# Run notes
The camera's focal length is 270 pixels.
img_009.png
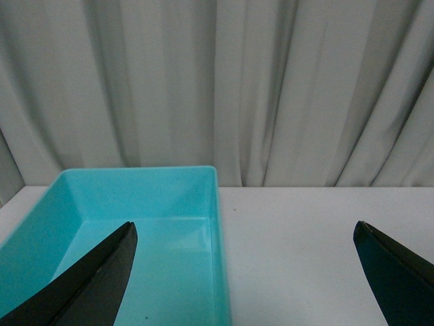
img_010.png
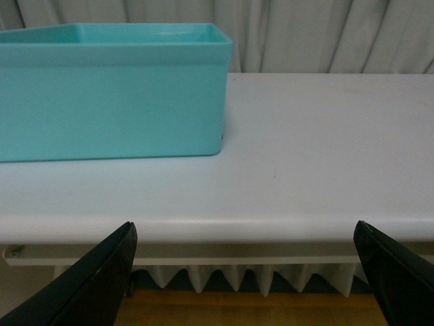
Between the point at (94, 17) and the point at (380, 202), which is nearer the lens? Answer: the point at (380, 202)
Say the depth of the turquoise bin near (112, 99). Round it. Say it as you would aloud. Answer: twenty-five centimetres
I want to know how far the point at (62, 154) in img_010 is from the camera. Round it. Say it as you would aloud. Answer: twenty-eight centimetres
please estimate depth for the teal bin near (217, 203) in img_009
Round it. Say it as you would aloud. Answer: thirty-six centimetres
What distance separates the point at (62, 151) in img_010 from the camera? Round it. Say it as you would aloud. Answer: twenty-eight centimetres
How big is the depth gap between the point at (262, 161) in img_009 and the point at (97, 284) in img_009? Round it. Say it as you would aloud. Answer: forty-seven centimetres
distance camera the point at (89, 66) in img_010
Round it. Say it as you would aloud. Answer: twenty-three centimetres
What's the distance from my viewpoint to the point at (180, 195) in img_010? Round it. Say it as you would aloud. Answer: twenty-five centimetres
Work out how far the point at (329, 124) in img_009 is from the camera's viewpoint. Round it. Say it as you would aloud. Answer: forty-eight centimetres
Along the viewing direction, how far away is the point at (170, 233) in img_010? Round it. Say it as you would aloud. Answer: twenty-two centimetres
